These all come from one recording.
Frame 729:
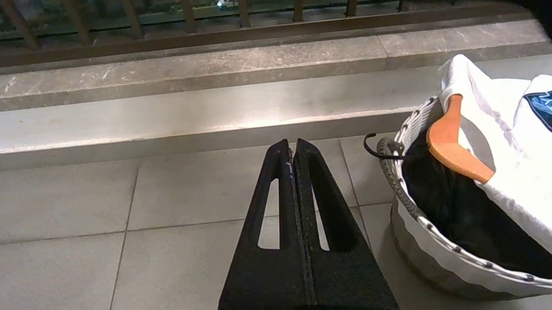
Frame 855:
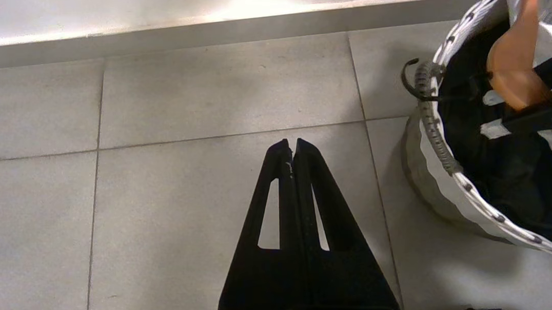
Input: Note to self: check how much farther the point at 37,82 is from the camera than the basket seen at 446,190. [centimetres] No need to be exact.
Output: roughly 36cm
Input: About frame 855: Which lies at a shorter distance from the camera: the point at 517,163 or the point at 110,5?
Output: the point at 517,163
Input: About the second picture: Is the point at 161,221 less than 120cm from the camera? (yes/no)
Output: yes
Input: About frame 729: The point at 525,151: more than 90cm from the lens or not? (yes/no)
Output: no
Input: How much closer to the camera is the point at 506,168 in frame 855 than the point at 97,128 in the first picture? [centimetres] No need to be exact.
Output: 50cm
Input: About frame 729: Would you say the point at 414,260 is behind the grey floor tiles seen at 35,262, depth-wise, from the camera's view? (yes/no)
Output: no
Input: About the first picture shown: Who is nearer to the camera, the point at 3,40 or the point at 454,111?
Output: the point at 454,111
